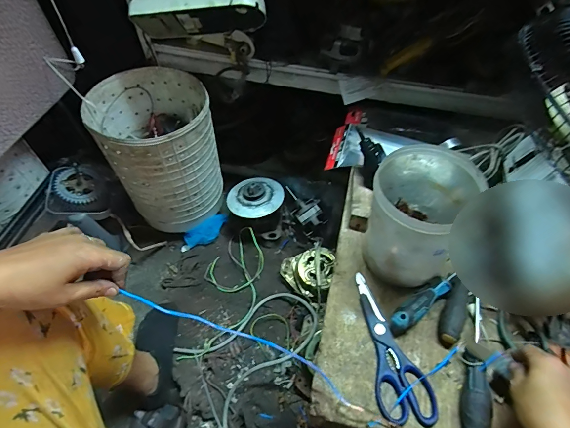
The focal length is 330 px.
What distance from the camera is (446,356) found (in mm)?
466

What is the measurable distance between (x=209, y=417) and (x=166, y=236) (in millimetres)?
469

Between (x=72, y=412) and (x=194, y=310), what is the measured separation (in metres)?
0.45

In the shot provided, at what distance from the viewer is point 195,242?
3.013 ft

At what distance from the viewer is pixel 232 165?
40.72 inches

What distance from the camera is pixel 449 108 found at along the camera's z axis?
27.38 inches

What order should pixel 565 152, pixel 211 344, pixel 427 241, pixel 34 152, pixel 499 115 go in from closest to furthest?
pixel 427 241, pixel 565 152, pixel 499 115, pixel 211 344, pixel 34 152

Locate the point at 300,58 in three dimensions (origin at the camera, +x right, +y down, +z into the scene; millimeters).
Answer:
(33, -342, 731)

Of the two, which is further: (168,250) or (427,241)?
(168,250)

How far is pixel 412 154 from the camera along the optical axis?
474 millimetres

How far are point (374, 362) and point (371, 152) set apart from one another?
0.34 metres

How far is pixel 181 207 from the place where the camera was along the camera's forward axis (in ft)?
2.73

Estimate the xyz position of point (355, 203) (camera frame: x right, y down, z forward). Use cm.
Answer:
(12.3, -1.8, 58.5)

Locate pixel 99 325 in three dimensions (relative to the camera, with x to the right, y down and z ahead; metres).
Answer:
(-0.261, 0.157, 0.468)

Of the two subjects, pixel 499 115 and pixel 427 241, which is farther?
pixel 499 115

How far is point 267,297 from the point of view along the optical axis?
2.739ft

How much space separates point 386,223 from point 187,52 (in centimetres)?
62.5

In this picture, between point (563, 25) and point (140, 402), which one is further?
point (140, 402)

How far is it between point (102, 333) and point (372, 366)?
38.1 centimetres

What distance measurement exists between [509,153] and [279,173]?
0.64 metres

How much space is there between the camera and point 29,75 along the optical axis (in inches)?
27.44

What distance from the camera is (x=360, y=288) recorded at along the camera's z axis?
522 millimetres

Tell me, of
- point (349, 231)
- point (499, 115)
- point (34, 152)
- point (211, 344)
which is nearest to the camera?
point (349, 231)
